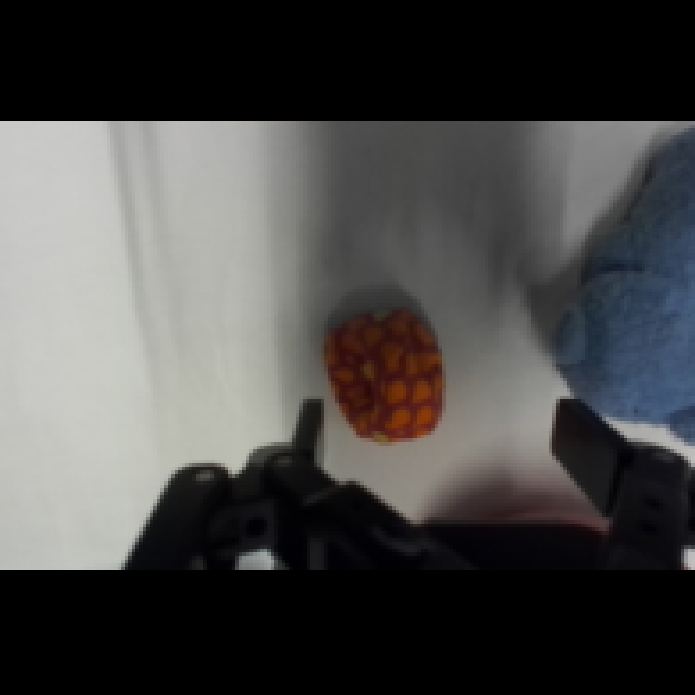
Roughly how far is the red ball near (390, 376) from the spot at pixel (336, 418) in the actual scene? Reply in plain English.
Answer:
Just about 2.9 inches.
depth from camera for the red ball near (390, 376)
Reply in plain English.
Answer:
Somewhere near 8.1 inches.
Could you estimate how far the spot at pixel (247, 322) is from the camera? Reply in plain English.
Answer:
I'd say 10.1 inches.
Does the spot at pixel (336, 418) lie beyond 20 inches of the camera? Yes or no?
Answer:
No
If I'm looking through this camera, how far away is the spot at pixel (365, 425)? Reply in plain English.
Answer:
Looks like 9.0 inches.
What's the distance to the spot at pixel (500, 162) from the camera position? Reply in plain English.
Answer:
The spot at pixel (500, 162) sits about 9.1 inches away.
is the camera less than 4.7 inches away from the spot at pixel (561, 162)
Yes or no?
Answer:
No
